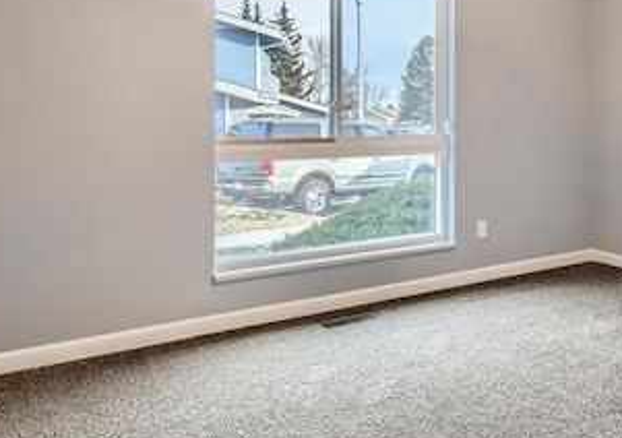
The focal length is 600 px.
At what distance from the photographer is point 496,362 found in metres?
2.69

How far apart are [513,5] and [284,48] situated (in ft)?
5.42

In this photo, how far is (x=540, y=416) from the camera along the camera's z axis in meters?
2.21

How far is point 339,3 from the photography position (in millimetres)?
3383

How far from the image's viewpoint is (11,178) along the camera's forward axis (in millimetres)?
2776

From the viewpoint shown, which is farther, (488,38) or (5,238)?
(488,38)

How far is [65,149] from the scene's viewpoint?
2.84 m

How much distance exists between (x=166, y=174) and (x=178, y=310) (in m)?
0.67

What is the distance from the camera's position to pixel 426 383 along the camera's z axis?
2539mm

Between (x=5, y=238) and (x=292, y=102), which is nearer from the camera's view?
(x=5, y=238)

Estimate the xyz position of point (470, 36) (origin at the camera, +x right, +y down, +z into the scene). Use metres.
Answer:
(1.03, -1.18, 3.66)

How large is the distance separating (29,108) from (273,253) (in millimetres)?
1374

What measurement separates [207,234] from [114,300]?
0.50 metres

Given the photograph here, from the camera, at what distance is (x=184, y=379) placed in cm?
271

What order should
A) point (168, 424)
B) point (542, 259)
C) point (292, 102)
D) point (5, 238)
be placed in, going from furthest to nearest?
1. point (542, 259)
2. point (292, 102)
3. point (5, 238)
4. point (168, 424)

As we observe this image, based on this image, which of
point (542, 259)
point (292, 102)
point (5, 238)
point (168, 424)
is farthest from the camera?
point (542, 259)

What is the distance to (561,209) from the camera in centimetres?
414

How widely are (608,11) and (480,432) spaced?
10.6 feet

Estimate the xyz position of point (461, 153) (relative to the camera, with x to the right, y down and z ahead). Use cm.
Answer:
(98, -42, 375)

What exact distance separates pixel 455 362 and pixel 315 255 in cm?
108

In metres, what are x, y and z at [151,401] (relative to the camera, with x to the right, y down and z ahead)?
(-0.58, 0.68, 2.53)

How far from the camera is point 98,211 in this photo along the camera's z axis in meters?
2.94

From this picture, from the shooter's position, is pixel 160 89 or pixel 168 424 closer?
pixel 168 424
